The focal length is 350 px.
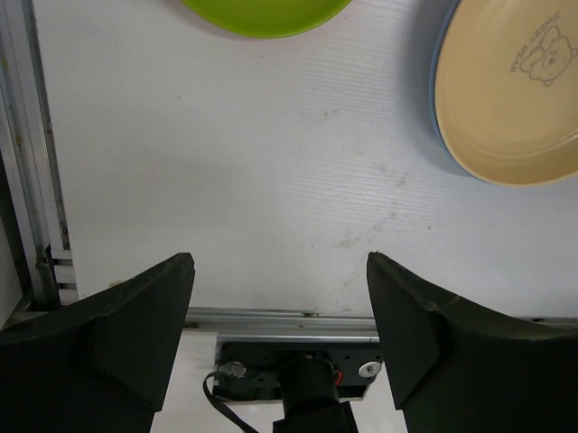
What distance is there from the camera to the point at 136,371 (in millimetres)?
95

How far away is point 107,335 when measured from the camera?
80mm

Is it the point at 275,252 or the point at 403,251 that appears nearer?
the point at 275,252

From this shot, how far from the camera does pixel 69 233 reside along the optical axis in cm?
29.9

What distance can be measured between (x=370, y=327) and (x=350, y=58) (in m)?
0.299

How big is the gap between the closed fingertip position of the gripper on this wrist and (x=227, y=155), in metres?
0.156

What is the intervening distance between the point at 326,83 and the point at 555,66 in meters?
0.184

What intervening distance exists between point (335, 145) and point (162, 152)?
13.8 centimetres

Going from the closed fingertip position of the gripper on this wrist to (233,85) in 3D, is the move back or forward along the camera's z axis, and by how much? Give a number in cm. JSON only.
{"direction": "forward", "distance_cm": 10.6}

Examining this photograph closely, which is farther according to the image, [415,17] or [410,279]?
[415,17]

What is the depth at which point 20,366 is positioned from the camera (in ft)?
0.180

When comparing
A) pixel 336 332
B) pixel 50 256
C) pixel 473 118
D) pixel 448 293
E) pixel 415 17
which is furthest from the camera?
pixel 336 332

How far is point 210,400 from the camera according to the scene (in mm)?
369

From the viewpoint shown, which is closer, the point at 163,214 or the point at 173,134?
the point at 173,134

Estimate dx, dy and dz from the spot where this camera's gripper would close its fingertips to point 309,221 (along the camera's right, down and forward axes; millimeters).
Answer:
(22, -16, 175)

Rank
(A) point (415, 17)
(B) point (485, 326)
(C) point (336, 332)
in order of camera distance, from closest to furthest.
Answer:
(B) point (485, 326), (A) point (415, 17), (C) point (336, 332)

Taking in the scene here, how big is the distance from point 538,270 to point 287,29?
38.3 centimetres

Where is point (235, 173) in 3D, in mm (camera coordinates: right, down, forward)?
(-46, -40, 291)

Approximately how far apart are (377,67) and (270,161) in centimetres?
10.9

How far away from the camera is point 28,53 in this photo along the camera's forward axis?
242mm

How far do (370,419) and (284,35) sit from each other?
0.517 metres

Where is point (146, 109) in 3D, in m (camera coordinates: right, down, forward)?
(-0.105, -0.082, 0.256)

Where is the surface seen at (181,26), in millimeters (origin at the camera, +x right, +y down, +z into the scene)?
(-73, -129, 232)

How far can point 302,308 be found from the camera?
38.0cm

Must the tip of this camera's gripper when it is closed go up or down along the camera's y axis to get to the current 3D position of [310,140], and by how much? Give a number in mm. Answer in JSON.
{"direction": "up", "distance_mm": 82}

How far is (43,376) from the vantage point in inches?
2.36

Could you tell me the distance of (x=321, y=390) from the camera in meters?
0.369
